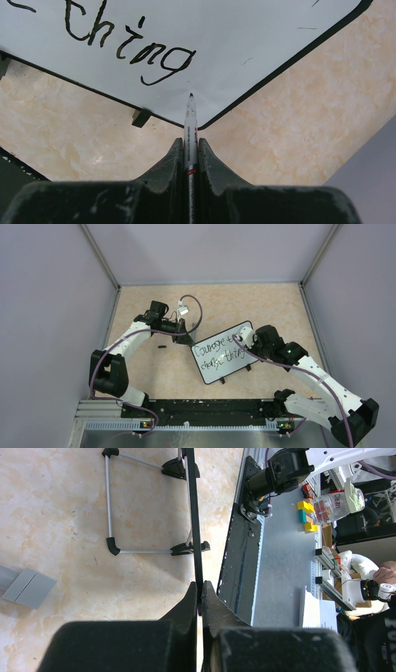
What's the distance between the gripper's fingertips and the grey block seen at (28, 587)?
approximately 0.168m
